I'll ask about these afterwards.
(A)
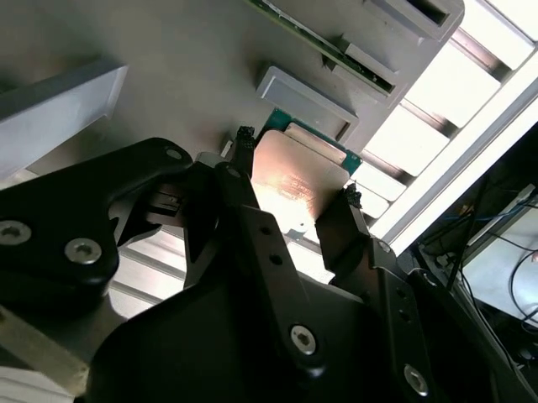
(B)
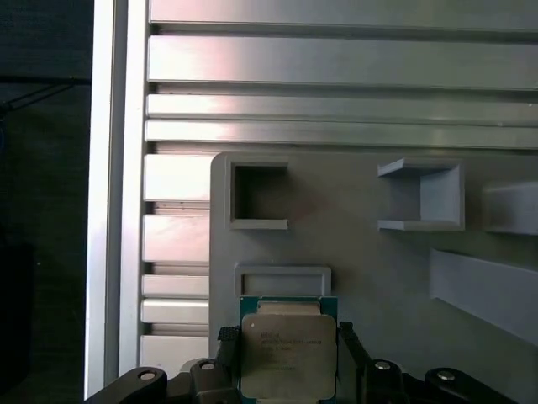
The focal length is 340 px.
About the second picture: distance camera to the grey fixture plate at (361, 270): 21.3 cm
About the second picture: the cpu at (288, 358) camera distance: 14.7 cm
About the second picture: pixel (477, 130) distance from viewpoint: 22.2 cm
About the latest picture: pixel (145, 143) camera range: 22.3 cm
